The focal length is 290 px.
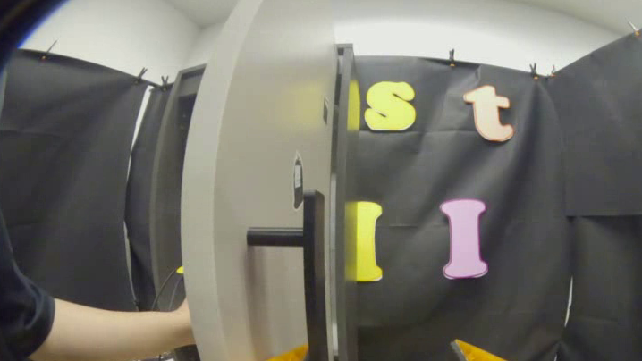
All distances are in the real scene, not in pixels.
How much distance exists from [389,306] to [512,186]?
1.728 feet

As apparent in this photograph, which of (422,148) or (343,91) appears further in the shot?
(422,148)

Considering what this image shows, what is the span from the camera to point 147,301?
0.79m

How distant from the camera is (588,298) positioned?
0.45 meters

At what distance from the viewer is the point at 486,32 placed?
2.782ft

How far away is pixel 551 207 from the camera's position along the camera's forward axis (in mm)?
628

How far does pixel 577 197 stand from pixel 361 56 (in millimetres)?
870

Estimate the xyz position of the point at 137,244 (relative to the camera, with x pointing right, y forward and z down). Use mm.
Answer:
(-656, 833, 202)

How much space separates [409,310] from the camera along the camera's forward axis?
2.183ft

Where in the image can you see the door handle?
(312, 302)

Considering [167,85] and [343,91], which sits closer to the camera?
[343,91]

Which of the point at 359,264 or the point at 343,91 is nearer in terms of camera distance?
the point at 343,91

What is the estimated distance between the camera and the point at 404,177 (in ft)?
2.54

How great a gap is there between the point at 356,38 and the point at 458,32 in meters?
0.38

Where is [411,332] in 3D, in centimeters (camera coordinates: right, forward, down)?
(23.6, 64.6, 46.6)

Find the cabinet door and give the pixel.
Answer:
(249, 204)

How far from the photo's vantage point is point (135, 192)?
864 millimetres

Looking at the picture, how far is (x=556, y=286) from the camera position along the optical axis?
1.822 feet

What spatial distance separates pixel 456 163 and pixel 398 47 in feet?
1.76
